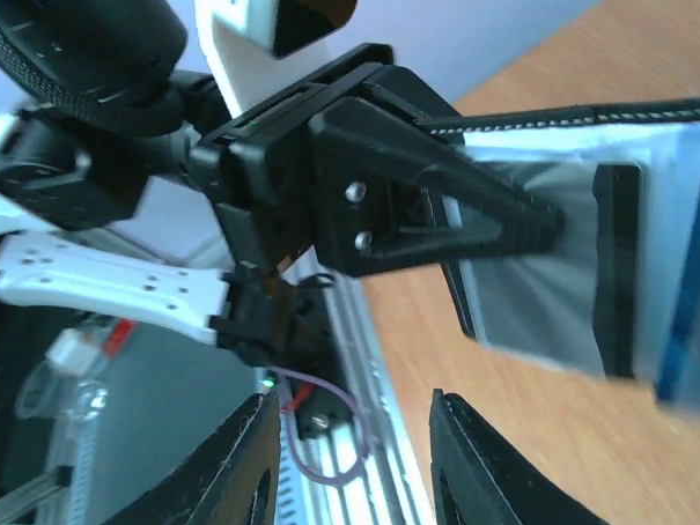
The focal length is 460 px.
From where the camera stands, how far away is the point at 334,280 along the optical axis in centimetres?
57.6

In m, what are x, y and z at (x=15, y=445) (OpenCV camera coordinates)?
(-1.862, 1.021, 2.531)

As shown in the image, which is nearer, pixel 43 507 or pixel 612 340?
pixel 612 340

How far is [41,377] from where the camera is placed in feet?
2.38

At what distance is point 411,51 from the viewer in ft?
2.05

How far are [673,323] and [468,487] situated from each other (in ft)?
0.31

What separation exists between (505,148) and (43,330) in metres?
3.63

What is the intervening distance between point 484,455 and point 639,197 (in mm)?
84

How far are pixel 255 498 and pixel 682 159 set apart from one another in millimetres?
116

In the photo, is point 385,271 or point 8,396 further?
point 8,396

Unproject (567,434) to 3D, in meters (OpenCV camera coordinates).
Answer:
(0.173, 0.137, 0.361)

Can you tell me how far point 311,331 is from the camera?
50.6 centimetres

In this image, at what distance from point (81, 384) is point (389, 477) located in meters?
0.59

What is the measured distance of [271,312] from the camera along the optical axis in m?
0.44

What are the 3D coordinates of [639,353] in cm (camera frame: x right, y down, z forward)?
(8.9, 2.8, 13.9)

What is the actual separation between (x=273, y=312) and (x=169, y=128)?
10.42 inches

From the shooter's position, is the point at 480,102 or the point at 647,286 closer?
the point at 647,286

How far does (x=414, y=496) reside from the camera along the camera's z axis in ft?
1.33

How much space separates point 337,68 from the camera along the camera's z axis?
0.570ft

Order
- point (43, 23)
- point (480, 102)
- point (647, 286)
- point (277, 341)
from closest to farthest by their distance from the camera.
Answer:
point (647, 286)
point (43, 23)
point (277, 341)
point (480, 102)

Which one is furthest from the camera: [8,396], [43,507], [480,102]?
[8,396]

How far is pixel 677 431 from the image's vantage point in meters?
0.32

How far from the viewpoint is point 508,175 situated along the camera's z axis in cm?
13.7
